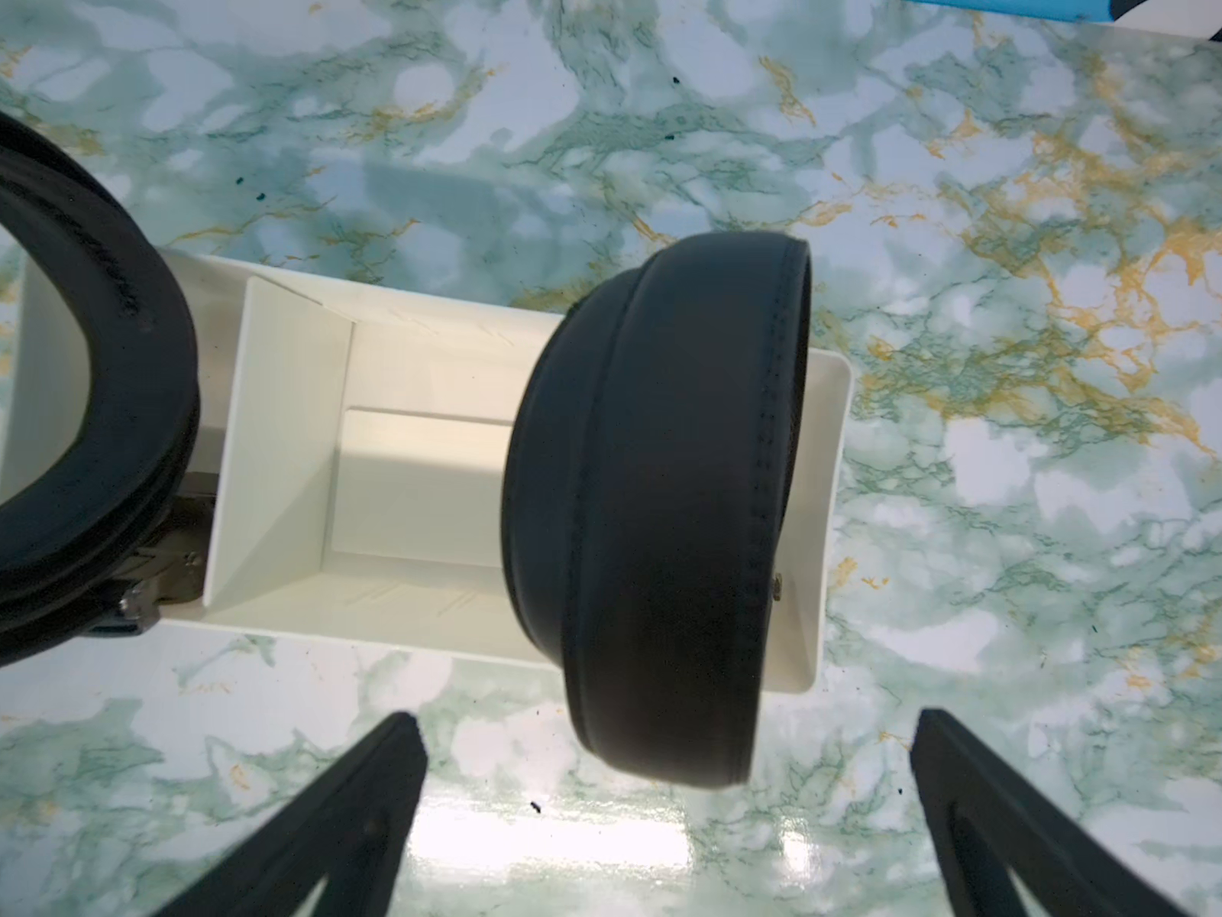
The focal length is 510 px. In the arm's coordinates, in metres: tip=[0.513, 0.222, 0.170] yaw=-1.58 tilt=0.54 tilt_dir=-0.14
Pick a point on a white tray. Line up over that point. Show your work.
White tray: pixel (417, 476)
Where the gripper would land: (655, 741)
Offset right in the image ≈ -0.102 m
Offset up in the image ≈ 0.049 m
Image right, in the arm's axes = (cos(yaw), sin(yaw)) = (cos(-1.58), sin(-1.58)) = (-0.009, -1.000)
Image up, in the arm's axes = (-sin(yaw), cos(yaw)) = (1.000, -0.009)
Move = offset right * image right + offset up * image up = -0.102 * (-0.009, -1.000) + 0.049 * (1.000, -0.009) = (0.050, 0.102) m
Goal = tip + move = (0.513, 0.222) + (0.050, 0.102) = (0.563, 0.324) m
Length of the move = sqrt(0.050^2 + 0.102^2) = 0.114 m
Lined up to begin with (within 0.02 m)? 0.114 >= 0.02, so no
